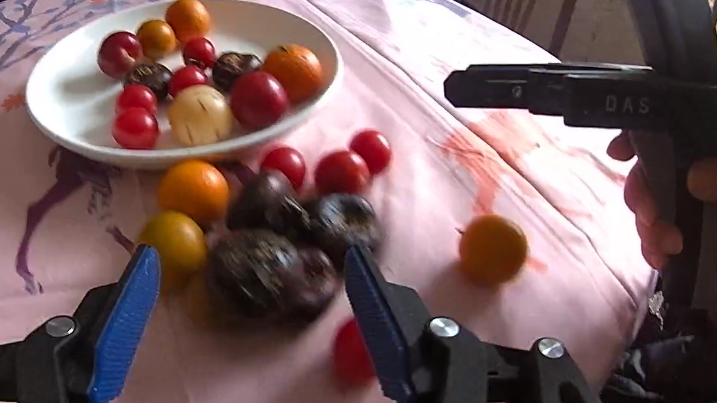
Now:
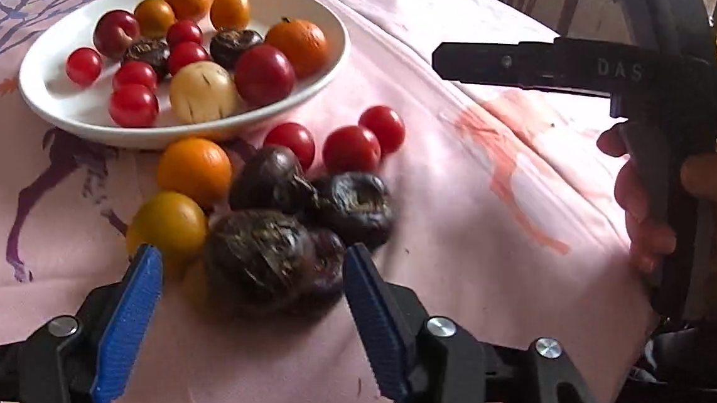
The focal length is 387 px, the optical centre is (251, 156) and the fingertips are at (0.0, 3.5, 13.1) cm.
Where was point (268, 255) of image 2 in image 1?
[260, 272]
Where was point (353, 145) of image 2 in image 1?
[342, 169]
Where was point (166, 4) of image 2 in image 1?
[167, 25]
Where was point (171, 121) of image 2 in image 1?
[171, 143]
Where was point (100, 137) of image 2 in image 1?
[103, 157]
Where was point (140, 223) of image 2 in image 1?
[143, 238]
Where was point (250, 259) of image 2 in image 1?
[244, 276]
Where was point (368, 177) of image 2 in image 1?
[356, 199]
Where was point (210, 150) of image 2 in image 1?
[208, 172]
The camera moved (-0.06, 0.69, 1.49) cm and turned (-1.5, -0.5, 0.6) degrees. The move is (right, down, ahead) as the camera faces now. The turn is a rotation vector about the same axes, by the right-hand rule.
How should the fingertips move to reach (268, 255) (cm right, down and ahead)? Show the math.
In image 1: (260, 272)
Lens distortion: small
With the camera's turn undone = (260, 272) rotated by (1.5, 0.5, -0.6) degrees = (264, 261)
Shift in y = 261 - 255 = 6 px, too small to triangulate
Estimated depth ~ 12.8 cm
Right of the camera = (x - centre x) * depth / focal length = (268 - 251) * 12.8 / 387 = 0.6 cm
Down from the camera = (y - centre y) * depth / focal length = (255 - 156) * 12.8 / 387 = 3.3 cm
From the fingertips = (right, down, depth) - fingertips = (0.6, 3.3, 12.8) - (0.0, 3.5, 13.1) = (0.6, -0.2, -0.3) cm
Between the fingers? yes
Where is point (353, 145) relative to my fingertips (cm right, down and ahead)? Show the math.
In image 1: (342, 169)
Lens distortion: small
With the camera's turn undone = (342, 169) rotated by (1.5, 0.5, -0.6) degrees = (346, 158)
Shift in y = 158 - 145 = 13 px
Pixels from centre = 158 - 156 = 2 px
Depth = (focal length * move down - pixels from centre * move ahead) / shift = (387 * 0.69 - 2 * 1.49) / 13 = (267.03 - 2.98) / 13 = 264.05 / 13 = 20.3 cm
Right of the camera ~ 5.5 cm
Down from the camera ~ -0.6 cm
From the fingertips = (right, down, depth) - fingertips = (5.5, -0.6, 20.3) - (0.0, 3.5, 13.1) = (5.5, -4.1, 7.2) cm
Between the fingers? no
